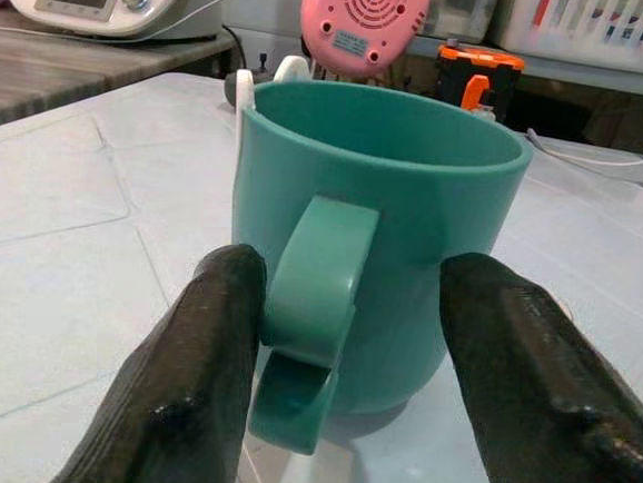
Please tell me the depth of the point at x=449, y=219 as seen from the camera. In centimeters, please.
9.8

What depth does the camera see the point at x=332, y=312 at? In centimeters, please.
8.0

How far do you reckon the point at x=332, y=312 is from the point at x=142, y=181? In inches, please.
9.0

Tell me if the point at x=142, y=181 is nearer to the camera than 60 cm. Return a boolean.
true

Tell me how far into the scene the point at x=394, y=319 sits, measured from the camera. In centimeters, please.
10.9

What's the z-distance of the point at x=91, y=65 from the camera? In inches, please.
19.2

